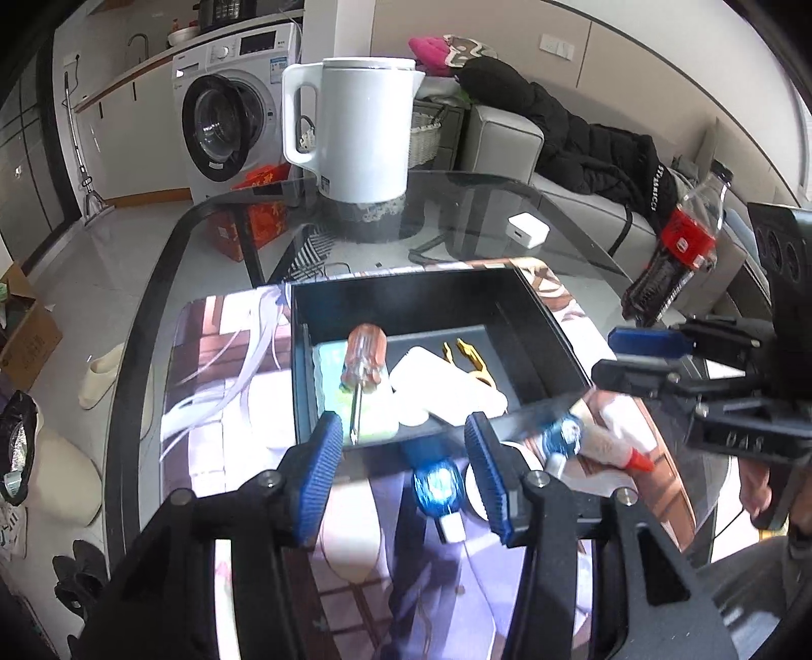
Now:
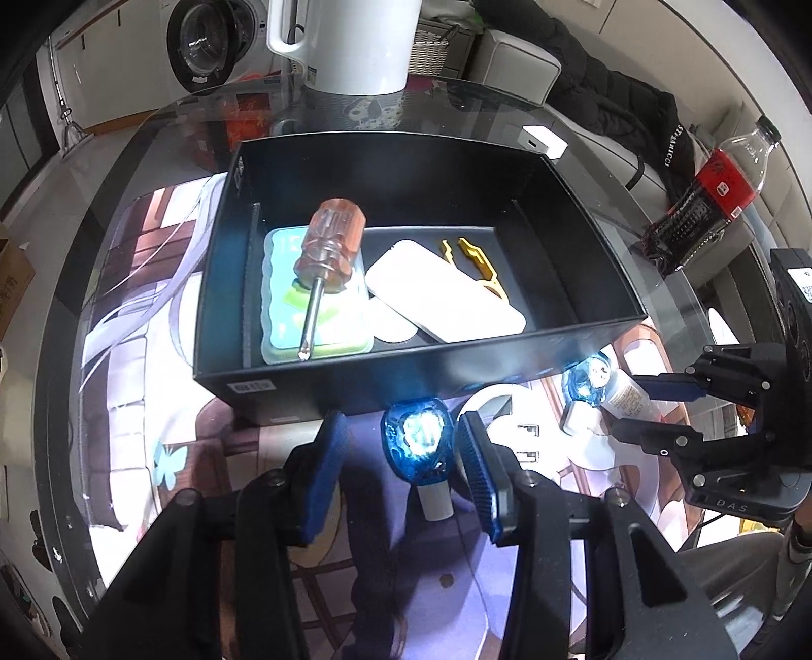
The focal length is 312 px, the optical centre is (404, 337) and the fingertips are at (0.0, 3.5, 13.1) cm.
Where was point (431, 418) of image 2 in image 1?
[446, 472]
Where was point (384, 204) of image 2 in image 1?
[399, 321]
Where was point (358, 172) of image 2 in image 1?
[378, 301]
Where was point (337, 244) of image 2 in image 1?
[370, 362]
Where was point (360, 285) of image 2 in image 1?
[386, 384]
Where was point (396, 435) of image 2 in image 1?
[423, 486]
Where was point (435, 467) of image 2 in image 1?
[451, 505]
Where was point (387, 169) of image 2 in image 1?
[399, 297]
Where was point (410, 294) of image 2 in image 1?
[423, 389]
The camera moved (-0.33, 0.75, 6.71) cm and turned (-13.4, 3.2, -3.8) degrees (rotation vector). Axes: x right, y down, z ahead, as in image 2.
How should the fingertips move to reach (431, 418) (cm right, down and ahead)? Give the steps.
Same point in image 1: (446, 472)
Lens distortion: too large to triangulate
Depth ≈ 13.1 cm
Right of the camera = (x − centre x) × depth ÷ focal length = (431 − 404) × 13.1 ÷ 312 = 1.1 cm
Down from the camera = (y − centre y) × depth ÷ focal length = (418 − 337) × 13.1 ÷ 312 = 3.4 cm
Offset = (right, down, depth) − fingertips = (1.1, 3.4, 13.1) − (0.0, 3.5, 13.1) = (1.1, -0.1, 0.0) cm
Between the fingers? yes
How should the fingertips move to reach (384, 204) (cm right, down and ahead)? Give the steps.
Same point in image 1: (399, 321)
Lens distortion: too large to triangulate
Depth ≈ 17.5 cm
Right of the camera ≈ -1.2 cm
Down from the camera ≈ -8.0 cm
Offset = (right, down, depth) − fingertips = (-1.2, -8.0, 17.5) − (0.0, 3.5, 13.1) = (-1.2, -11.5, 4.4) cm
Between the fingers? no
